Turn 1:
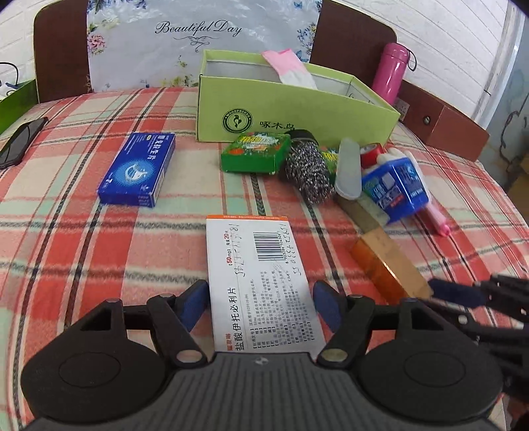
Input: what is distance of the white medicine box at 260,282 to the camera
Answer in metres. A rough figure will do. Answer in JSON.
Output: {"value_m": 0.14}
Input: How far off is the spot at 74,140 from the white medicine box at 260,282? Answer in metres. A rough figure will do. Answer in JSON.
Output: {"value_m": 0.33}
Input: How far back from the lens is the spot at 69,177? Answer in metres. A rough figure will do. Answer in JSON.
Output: {"value_m": 0.21}
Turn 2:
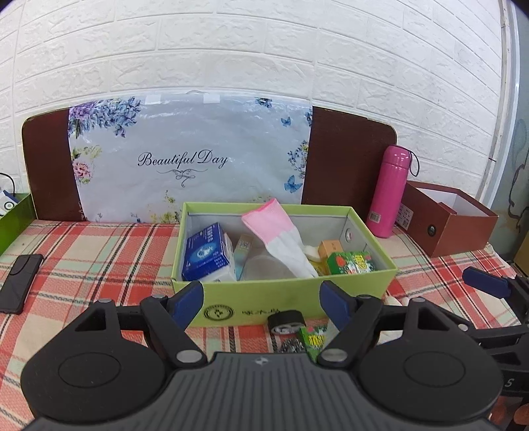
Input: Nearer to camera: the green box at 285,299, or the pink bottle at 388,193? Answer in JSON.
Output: {"value": "green box"}
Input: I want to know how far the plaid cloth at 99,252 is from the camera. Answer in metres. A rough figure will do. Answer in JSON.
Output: {"value_m": 0.37}
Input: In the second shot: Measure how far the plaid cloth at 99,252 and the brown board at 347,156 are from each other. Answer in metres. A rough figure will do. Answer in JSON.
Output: {"value_m": 0.52}
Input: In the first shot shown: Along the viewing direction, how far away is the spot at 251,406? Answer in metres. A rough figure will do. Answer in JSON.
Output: {"value_m": 0.04}
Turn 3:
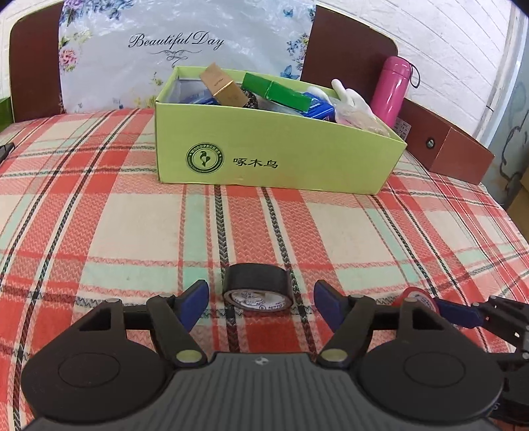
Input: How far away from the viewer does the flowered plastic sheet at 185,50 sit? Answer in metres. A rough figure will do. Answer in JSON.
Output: {"value_m": 0.34}
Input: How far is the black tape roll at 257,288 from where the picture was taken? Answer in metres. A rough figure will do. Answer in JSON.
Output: {"value_m": 0.14}
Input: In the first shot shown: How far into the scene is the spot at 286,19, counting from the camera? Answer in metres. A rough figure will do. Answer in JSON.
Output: {"value_m": 0.37}
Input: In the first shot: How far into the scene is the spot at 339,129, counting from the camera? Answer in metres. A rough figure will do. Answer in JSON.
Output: {"value_m": 0.30}
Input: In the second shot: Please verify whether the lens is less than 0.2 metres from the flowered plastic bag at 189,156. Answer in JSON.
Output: {"value": false}
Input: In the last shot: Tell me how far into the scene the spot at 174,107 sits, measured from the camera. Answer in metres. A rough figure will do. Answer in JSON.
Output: {"value_m": 0.18}
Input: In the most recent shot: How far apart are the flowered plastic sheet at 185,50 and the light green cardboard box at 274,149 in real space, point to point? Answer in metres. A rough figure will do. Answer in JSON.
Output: {"value_m": 0.30}
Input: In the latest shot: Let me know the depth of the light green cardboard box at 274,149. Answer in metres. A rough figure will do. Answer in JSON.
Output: {"value_m": 0.23}
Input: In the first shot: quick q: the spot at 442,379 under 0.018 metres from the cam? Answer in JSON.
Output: {"value": false}
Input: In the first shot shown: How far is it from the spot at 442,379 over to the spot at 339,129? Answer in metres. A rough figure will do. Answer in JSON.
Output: {"value_m": 0.32}
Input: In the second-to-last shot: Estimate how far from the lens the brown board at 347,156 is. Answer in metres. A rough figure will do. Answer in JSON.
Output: {"value_m": 0.48}
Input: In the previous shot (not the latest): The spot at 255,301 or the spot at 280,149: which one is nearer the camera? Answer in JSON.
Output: {"value": "spot at 255,301"}
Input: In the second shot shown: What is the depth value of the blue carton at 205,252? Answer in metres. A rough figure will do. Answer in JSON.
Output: {"value_m": 0.31}
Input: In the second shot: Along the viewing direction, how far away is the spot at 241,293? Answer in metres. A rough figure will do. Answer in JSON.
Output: {"value_m": 0.25}
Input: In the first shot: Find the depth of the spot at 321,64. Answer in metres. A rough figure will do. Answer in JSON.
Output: {"value_m": 0.46}
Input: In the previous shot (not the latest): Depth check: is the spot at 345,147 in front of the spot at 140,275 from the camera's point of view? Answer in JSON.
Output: {"value": false}
